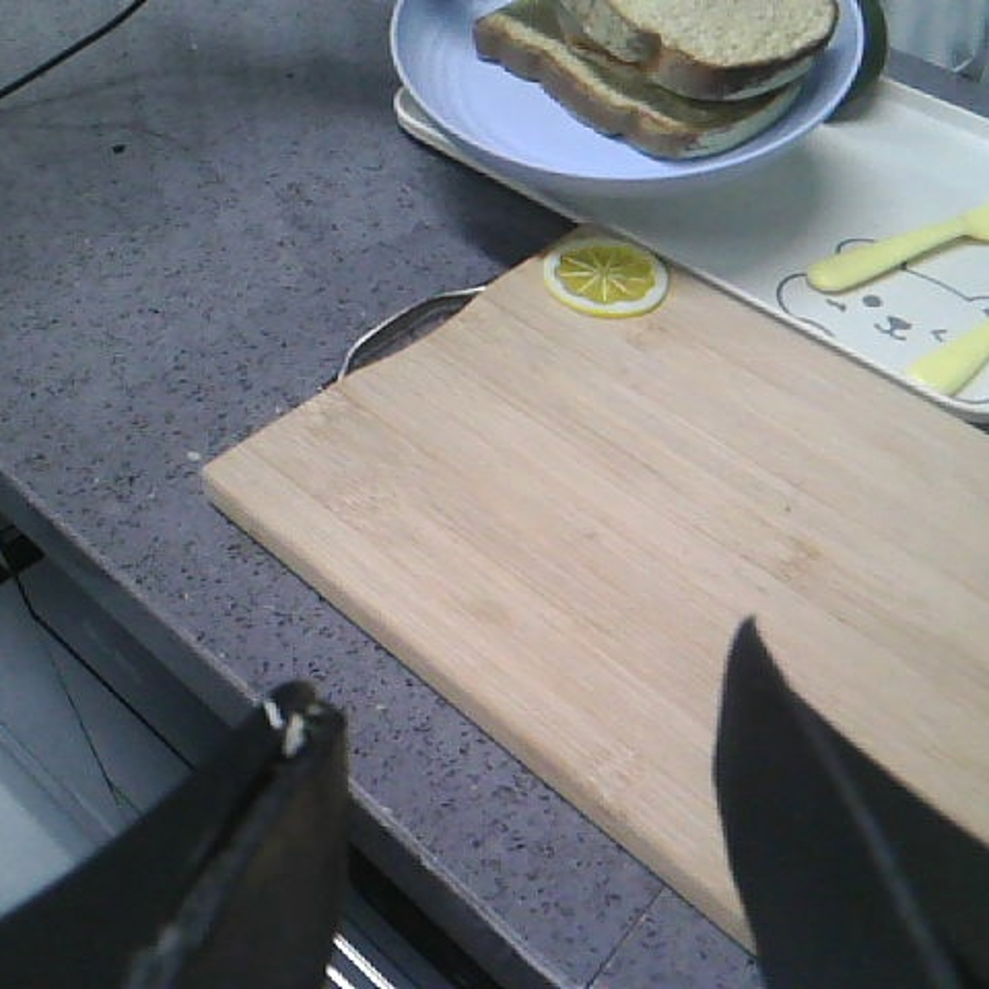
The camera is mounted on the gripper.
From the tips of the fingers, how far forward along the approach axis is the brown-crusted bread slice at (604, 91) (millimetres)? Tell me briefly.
About 430 millimeters along the axis.

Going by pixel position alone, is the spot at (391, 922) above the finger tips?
No.

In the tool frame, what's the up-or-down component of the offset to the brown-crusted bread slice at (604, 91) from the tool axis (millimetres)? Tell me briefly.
Approximately 70 millimeters up.

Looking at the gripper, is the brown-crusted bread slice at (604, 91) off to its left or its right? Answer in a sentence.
I'd say right.

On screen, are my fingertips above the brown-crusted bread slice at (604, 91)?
No.

